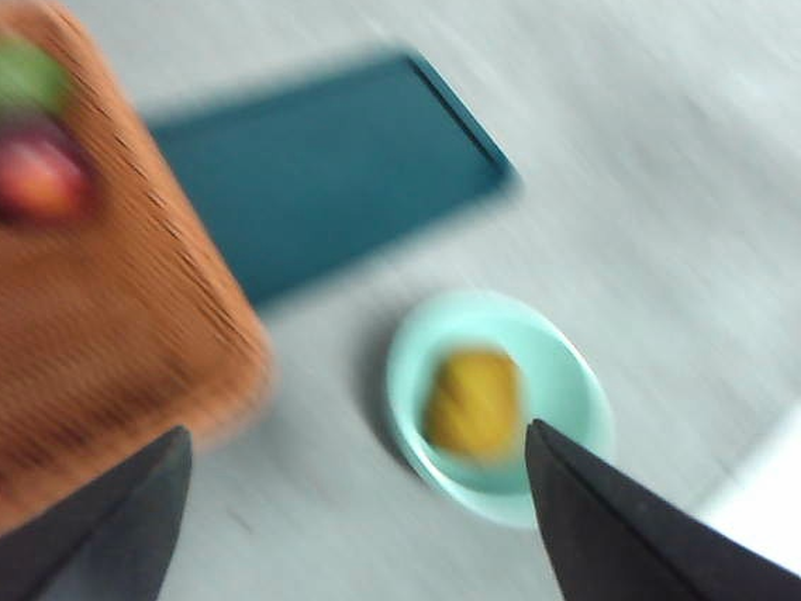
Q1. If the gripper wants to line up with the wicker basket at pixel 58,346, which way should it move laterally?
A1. Left

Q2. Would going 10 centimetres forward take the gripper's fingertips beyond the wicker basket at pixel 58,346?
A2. No

